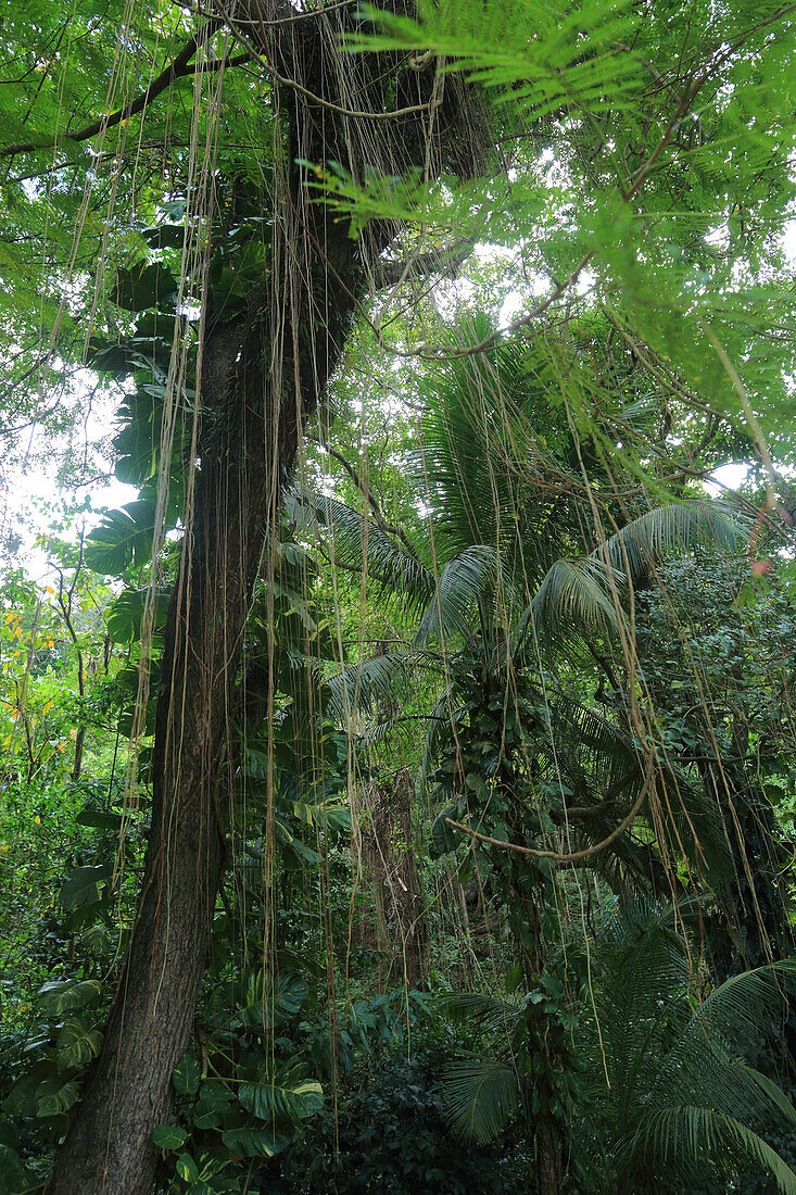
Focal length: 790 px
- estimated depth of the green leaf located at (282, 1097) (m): 4.12
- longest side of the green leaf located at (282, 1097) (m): 0.44
